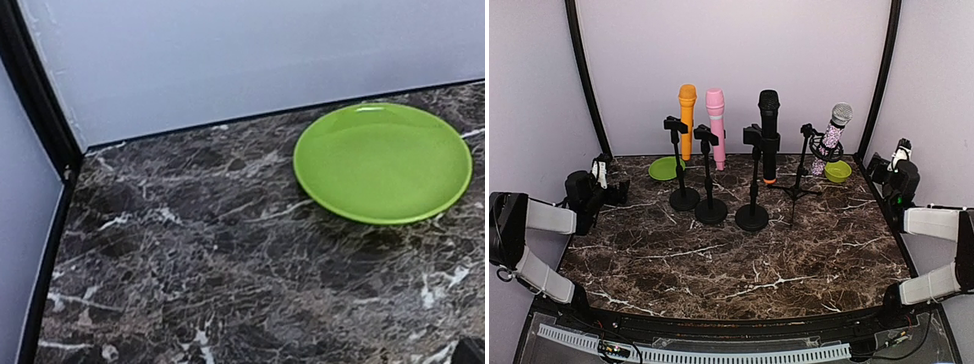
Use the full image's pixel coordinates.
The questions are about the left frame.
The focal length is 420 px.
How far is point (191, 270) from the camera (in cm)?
29.7
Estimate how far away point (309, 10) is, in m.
0.408
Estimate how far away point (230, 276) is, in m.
0.290
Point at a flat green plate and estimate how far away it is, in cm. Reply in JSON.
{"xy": [383, 162], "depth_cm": 35.2}
